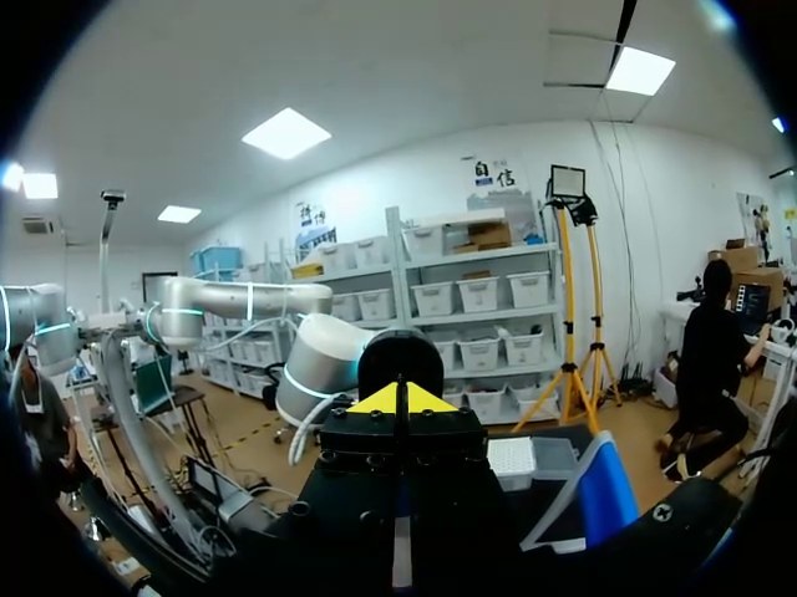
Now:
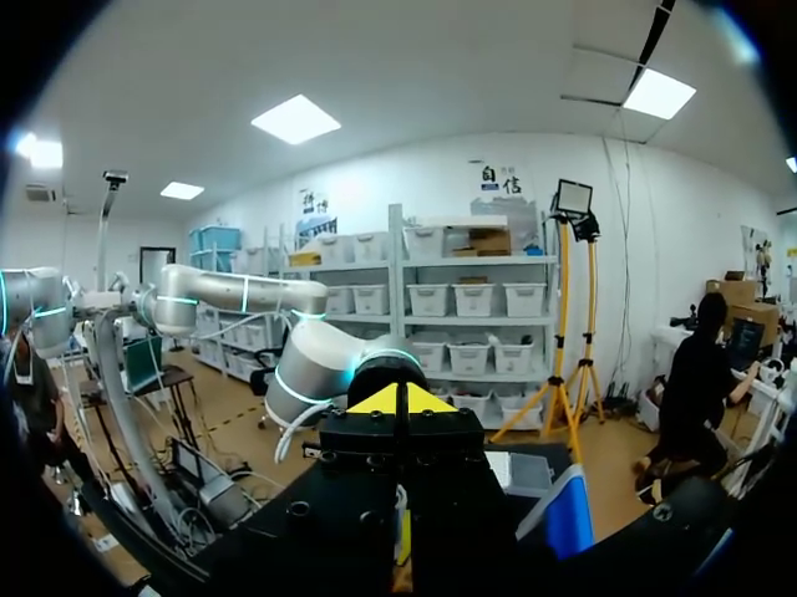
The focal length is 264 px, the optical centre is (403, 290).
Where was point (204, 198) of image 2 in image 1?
[202, 220]
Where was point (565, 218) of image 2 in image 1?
[562, 203]
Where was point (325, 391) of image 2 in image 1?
[336, 384]
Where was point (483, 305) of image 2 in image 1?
[489, 299]
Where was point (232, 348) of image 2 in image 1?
[242, 366]
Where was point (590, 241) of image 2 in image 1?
[589, 225]
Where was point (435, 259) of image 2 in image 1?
[436, 258]
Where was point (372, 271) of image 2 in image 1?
[376, 276]
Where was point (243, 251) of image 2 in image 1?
[245, 269]
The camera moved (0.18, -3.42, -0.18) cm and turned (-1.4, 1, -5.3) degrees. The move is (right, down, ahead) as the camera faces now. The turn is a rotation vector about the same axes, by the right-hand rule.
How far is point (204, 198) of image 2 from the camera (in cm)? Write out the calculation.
In image 1: (202, 220)
Lens distortion: too large to triangulate
Depth by eye ≈ 322.7 cm
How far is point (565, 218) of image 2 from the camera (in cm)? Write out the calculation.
In image 1: (562, 203)
Lens distortion: too large to triangulate
Depth by eye ≈ 138.0 cm
